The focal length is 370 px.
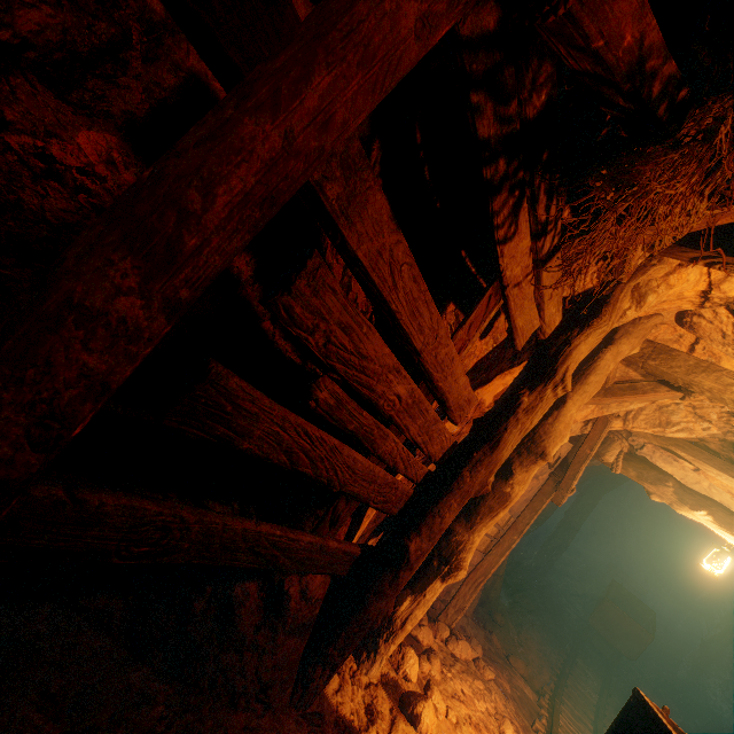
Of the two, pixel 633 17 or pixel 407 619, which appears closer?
pixel 633 17

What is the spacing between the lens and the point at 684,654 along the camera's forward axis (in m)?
11.0

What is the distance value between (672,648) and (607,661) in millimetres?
4382

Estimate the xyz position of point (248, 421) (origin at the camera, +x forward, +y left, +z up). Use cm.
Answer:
(137, 44, -20)

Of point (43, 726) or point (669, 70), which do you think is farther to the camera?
point (43, 726)

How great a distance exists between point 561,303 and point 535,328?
33 centimetres

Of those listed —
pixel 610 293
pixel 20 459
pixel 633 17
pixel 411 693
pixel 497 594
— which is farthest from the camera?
pixel 497 594

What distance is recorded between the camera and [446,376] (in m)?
2.15

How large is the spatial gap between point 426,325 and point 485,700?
5227 millimetres

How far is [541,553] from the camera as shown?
11.0 meters

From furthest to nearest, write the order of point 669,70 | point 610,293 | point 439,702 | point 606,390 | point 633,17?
point 606,390
point 439,702
point 610,293
point 669,70
point 633,17

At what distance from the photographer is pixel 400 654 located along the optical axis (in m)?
3.71

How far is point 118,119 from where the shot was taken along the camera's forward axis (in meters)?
1.02

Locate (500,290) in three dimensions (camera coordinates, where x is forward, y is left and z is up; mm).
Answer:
(2248, -818, 467)

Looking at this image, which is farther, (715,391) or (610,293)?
(715,391)

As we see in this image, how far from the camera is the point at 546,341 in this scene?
9.49 ft

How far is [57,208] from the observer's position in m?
1.04

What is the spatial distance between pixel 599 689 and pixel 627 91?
10794 mm

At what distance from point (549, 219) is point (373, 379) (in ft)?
4.45

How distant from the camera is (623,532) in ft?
45.8

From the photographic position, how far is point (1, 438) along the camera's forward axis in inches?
28.8

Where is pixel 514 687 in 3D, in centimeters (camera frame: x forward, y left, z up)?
(598, -240, -523)

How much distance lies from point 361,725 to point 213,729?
4.88 feet
